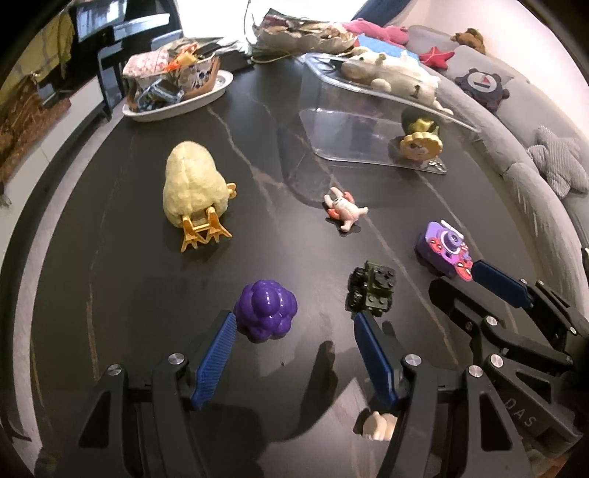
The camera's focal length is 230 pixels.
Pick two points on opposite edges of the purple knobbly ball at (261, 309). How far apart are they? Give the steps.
True size: about 3.7 cm
Edges: (239, 298), (291, 325)
Size in pixels = sqrt((291 - 239)^2 + (325 - 298)^2) = 59 px
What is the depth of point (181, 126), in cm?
25.1
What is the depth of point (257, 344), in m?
0.141
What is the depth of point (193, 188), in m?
0.131
